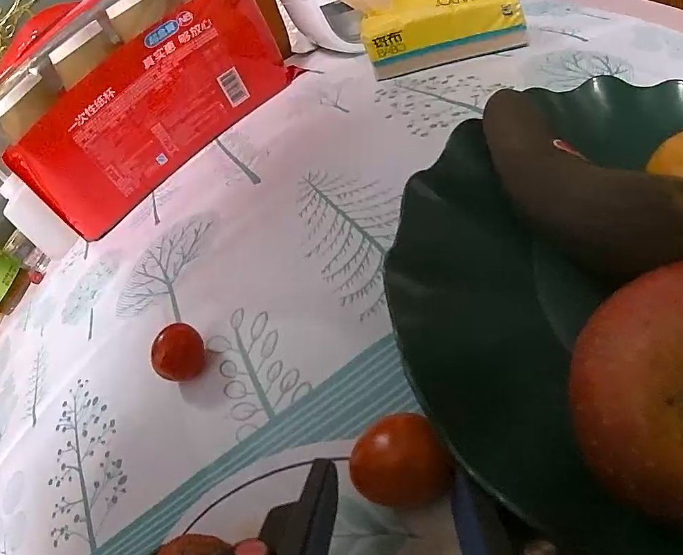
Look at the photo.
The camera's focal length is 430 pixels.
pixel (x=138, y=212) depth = 39 cm.
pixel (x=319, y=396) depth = 16 cm.
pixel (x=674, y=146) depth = 10 cm.
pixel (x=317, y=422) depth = 15 cm.
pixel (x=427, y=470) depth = 11 cm.
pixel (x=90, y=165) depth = 35 cm.
